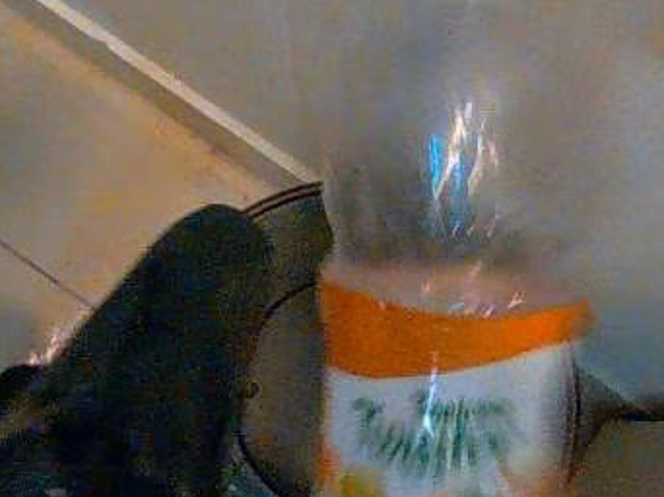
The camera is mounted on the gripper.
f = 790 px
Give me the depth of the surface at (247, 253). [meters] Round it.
About 0.09 meters
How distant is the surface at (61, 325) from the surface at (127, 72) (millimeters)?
About 224 millimeters
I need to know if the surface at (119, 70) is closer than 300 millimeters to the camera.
No
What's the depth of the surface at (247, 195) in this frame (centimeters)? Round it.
About 73 centimeters
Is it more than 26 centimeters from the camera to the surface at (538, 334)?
No
